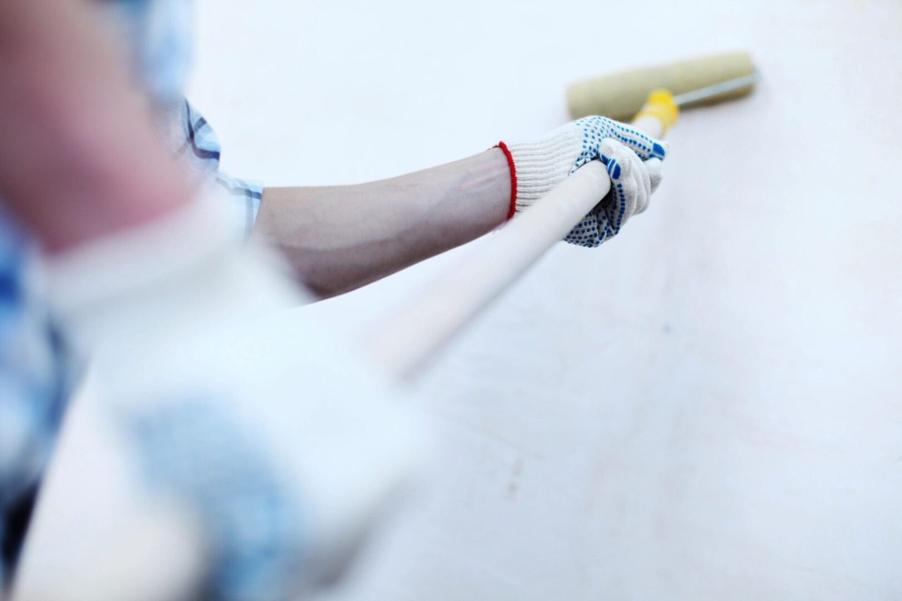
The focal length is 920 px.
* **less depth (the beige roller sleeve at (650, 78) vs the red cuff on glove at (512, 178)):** red cuff on glove
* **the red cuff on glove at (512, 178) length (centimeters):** 7.9
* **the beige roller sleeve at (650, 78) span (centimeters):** 24.0
